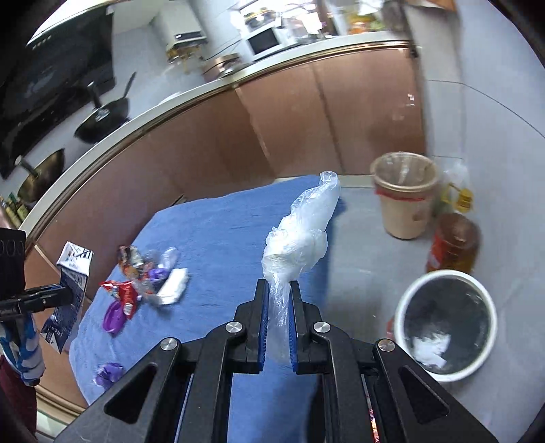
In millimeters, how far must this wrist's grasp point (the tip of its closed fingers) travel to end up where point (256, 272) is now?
173

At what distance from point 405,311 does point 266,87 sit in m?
1.098

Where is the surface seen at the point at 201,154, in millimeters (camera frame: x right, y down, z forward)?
(-338, -348, 861)

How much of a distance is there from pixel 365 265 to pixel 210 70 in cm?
158.8

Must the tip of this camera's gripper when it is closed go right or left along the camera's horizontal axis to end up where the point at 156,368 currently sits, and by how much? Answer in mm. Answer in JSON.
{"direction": "left", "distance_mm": 40}

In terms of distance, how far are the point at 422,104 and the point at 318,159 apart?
644 millimetres

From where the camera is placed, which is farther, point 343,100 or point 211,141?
point 211,141

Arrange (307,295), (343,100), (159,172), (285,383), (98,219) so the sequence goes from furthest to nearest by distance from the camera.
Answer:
(343,100), (159,172), (98,219), (307,295), (285,383)

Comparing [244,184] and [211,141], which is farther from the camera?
[244,184]

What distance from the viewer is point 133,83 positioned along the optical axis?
0.877 m

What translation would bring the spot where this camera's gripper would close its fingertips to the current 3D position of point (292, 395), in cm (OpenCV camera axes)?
(1.5, 12.8, 3.6)

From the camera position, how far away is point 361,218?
3.100ft

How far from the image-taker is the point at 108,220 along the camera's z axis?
55.3cm

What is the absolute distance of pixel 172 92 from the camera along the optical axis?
3.755 ft

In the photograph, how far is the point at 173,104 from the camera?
678 mm

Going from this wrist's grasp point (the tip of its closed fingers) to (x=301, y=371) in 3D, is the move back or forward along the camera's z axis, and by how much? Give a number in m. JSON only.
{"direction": "back", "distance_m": 0.066}

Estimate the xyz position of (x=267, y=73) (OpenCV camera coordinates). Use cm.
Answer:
(-4.5, -78.3, 82.8)

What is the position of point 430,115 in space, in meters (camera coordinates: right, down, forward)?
(0.562, -0.430, 0.530)

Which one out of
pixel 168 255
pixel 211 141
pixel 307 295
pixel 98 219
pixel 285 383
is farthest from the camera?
pixel 211 141

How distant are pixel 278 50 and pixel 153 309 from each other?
5.392 ft

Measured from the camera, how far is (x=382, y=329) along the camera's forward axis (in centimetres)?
56.4

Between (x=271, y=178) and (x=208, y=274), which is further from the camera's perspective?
(x=271, y=178)

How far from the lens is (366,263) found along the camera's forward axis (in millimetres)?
767

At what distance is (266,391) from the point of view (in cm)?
17.0

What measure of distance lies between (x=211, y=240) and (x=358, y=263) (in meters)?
0.600

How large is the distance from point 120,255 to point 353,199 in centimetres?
105.2

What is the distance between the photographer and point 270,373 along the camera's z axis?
0.185 metres
